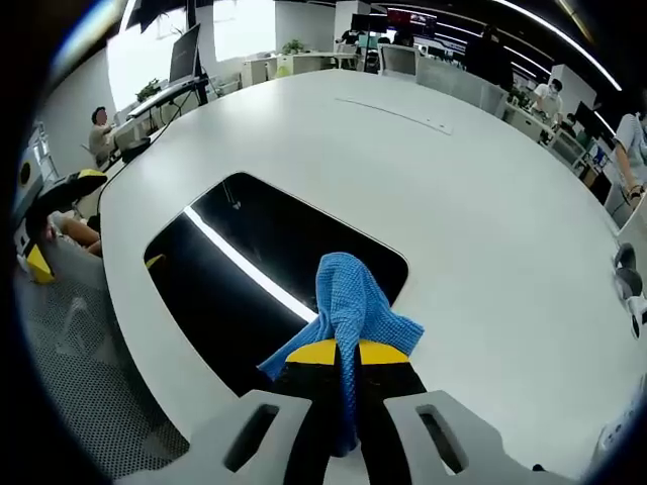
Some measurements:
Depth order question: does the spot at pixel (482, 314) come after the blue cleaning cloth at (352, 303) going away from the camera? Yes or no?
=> yes
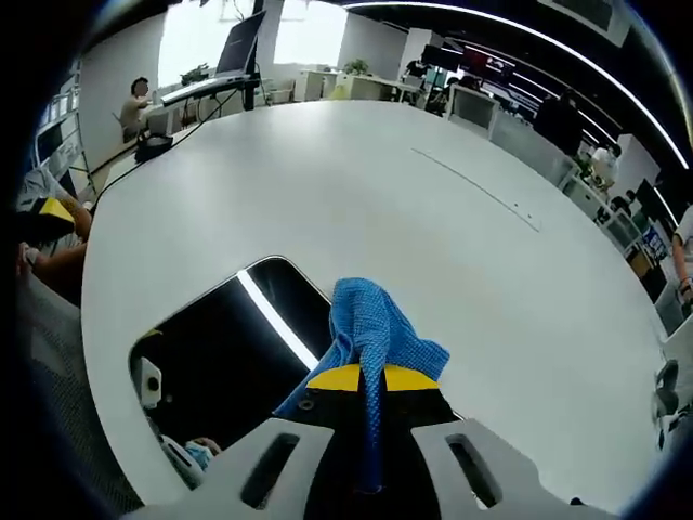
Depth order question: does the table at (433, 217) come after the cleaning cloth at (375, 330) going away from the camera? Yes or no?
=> yes
